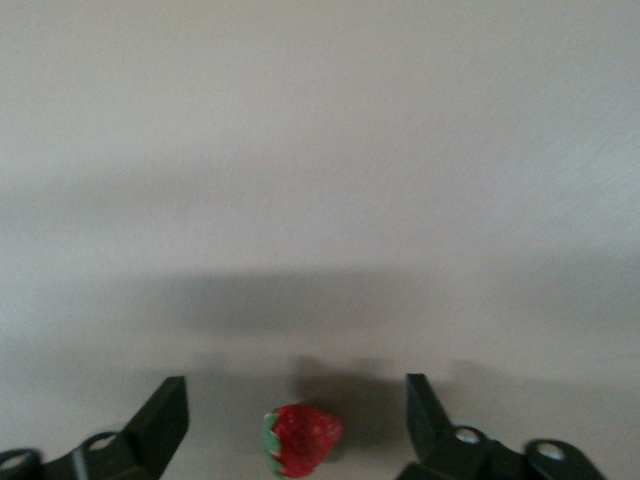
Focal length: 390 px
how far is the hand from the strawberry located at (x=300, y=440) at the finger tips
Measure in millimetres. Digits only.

29

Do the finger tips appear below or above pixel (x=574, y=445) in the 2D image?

above

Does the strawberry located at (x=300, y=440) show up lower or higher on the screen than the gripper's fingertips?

lower

